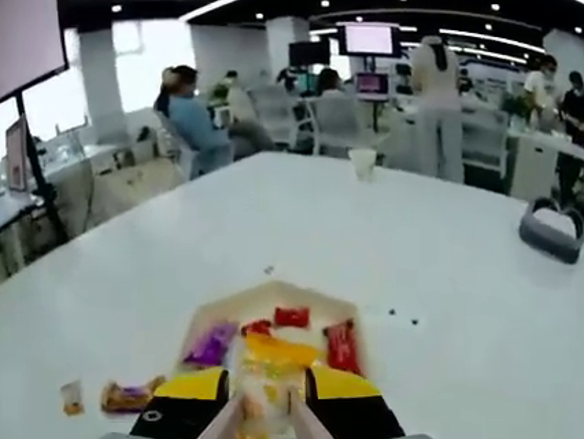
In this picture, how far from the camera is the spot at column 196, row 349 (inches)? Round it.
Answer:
Around 12 inches.
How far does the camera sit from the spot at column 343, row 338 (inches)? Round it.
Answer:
Around 12 inches.
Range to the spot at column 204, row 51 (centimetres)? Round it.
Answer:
Around 487 centimetres.
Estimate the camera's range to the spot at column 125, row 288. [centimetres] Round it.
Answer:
Around 40 centimetres.
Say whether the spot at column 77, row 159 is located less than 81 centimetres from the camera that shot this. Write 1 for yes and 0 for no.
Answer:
0
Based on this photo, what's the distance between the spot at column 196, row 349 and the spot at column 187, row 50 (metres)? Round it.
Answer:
Around 5.90 metres.
